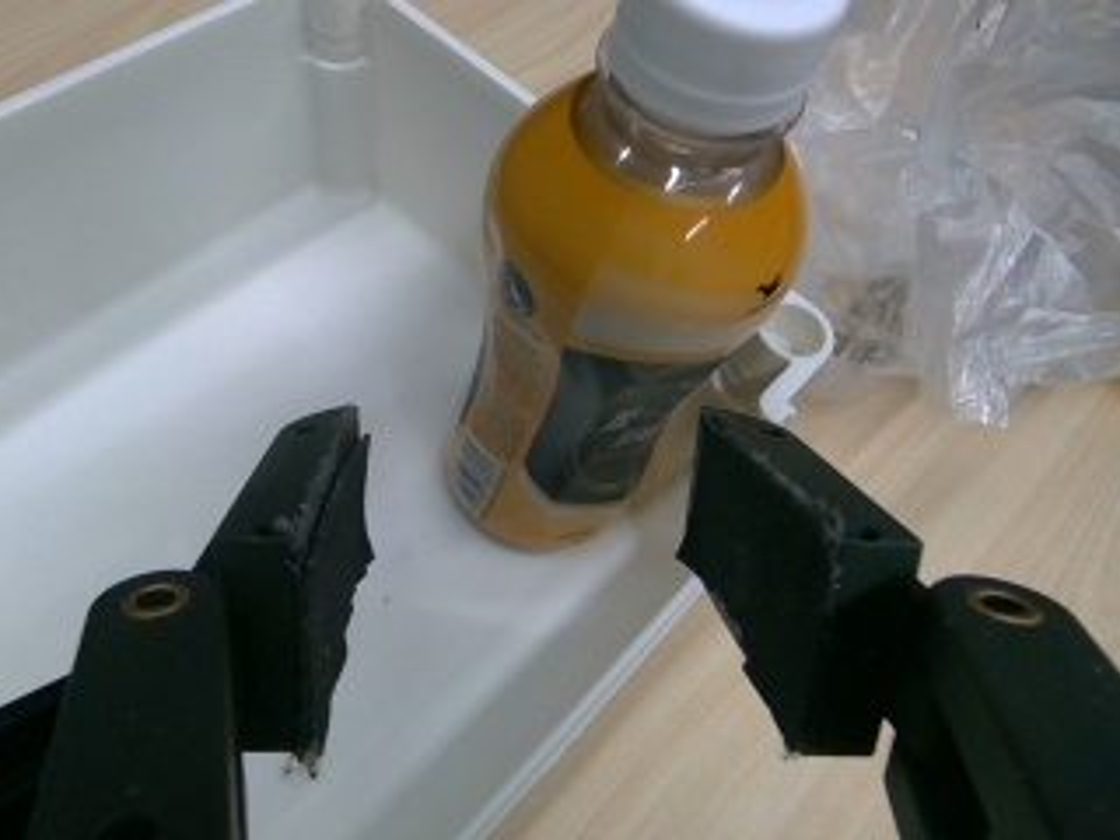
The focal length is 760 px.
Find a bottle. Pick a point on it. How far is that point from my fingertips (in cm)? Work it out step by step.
Where the fingertips would meet: pixel (526, 470), depth ≈ 11.4 cm
Bottle: pixel (645, 225), depth ≈ 12.0 cm
Ahead = object depth − fingertip depth = 12.0 − 11.4 = 0.6 cm
Right of the fingertips ≈ 1.9 cm
Down from the fingertips ≈ -3.8 cm
Total distance = √(ahead² + right² + down²) = √(0.6² + 1.9² + (-3.8)²) = 4.3 cm
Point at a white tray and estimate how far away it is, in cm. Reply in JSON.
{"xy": [155, 264], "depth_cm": 26.3}
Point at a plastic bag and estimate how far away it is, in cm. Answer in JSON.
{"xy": [999, 134], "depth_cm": 27.5}
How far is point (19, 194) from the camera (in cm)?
21.1
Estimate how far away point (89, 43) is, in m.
0.325
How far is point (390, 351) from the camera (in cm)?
26.5
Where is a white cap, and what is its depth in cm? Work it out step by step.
Pixel: (712, 61)
Edges: (610, 68), (817, 68)
Size in pixels = 817 − 610 = 207 px
Physical size ≈ 2.8 cm
Depth = focal length × physical size / size in pixels = 760 × 2.8 / 207 = 10.3 cm
